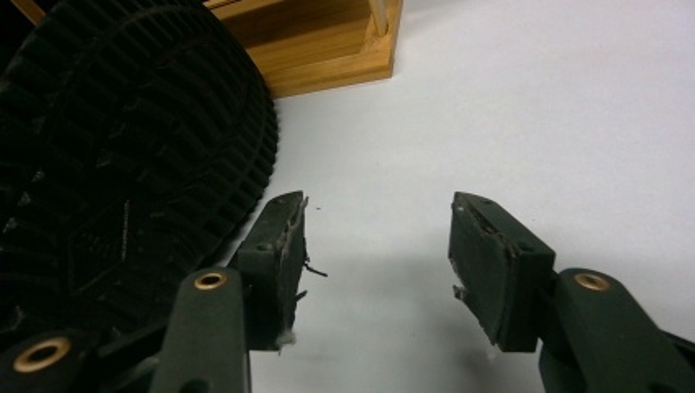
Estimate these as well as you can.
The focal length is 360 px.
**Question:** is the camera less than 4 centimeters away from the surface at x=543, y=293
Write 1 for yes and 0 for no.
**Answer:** 0

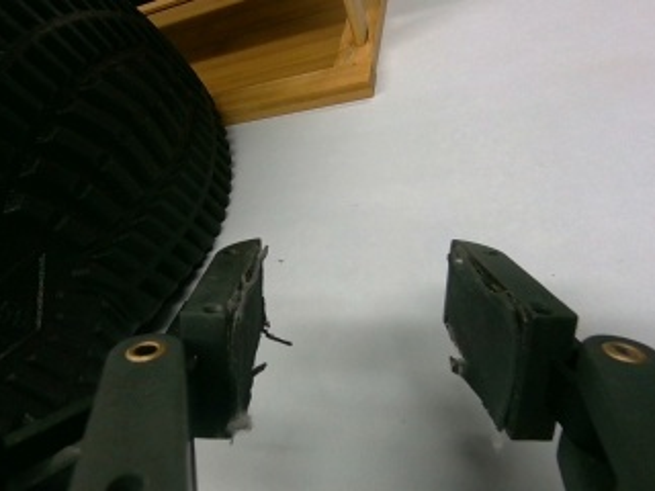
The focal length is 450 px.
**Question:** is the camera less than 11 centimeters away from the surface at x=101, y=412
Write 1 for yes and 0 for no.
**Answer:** 1

